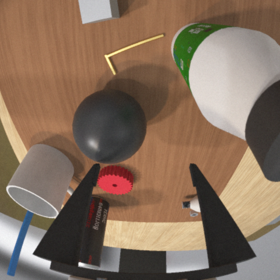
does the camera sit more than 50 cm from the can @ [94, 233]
no
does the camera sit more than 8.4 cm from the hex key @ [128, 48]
yes
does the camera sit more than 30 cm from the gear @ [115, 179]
no
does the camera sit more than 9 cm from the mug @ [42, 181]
yes
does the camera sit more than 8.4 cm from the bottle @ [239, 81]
no
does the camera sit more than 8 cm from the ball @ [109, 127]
yes
